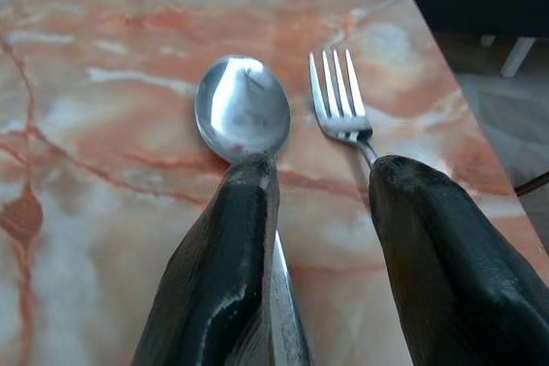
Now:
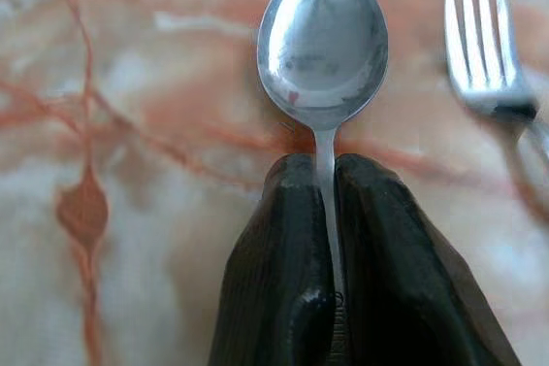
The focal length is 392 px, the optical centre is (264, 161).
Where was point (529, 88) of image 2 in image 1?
[368, 119]
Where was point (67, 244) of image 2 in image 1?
[7, 241]
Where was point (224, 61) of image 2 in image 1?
[144, 104]
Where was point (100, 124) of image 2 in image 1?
[38, 153]
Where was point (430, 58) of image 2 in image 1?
[302, 100]
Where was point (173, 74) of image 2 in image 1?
[102, 114]
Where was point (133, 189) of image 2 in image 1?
[64, 200]
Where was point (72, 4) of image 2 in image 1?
[17, 60]
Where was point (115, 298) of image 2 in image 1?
[47, 277]
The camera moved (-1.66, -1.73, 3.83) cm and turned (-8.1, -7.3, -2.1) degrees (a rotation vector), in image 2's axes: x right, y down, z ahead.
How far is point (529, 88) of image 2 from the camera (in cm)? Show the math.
In image 1: (368, 119)
Lens distortion: small
With the camera's turn undone = (368, 119) rotated by (8.1, 7.3, 2.1) degrees = (430, 64)
Shift in x = 430 − 529 = -99 px
Pixels from centre = 430 − 264 = 166 px
Depth = (focal length × move right − pixels from centre × move ahead) / shift = (392 × (-1.66) − 166 × 3.83) / (-99) = (-650.72 − 635.78) / (-99) = -1286.5 / (-99) = 13.0 cm
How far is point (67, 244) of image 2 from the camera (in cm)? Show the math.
In image 1: (7, 241)
Lens distortion: small
With the camera's turn undone = (7, 241) rotated by (8.1, 7.3, 2.1) degrees = (75, 173)
Shift in y = 173 − 244 = -71 px
Pixels from centre = 173 − 161 = 12 px
Depth = (focal length × move down − pixels from centre × move ahead) / shift = (392 × (-1.73) − 12 × 3.83) / (-71) = (-678.16 − 45.96) / (-71) = -724.12 / (-71) = 10.2 cm
